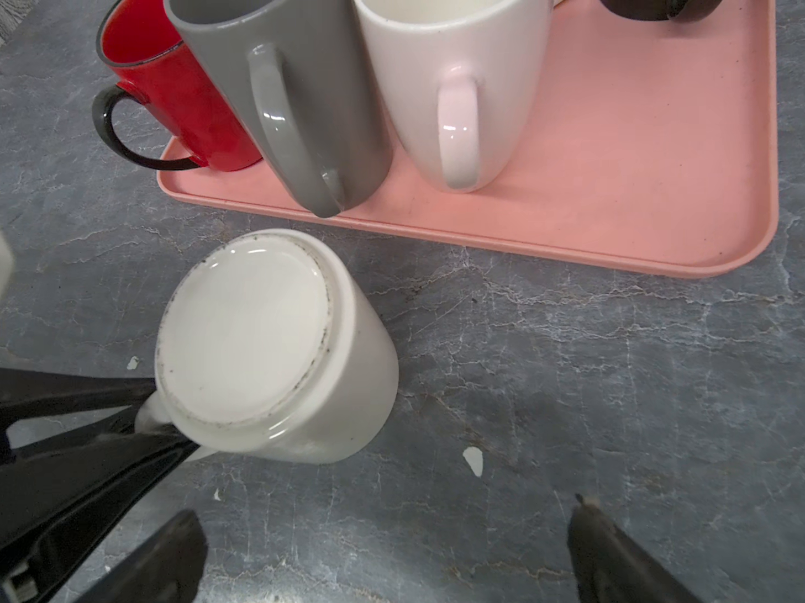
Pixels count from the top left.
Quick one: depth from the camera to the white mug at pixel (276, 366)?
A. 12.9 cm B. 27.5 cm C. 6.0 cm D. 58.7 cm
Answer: A
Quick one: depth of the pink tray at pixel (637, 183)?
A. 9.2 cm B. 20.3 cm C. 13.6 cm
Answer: B
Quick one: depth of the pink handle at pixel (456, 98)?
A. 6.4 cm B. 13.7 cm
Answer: B
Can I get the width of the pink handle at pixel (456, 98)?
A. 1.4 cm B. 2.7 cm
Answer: A
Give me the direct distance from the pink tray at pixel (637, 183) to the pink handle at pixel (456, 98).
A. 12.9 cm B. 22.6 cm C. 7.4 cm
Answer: A
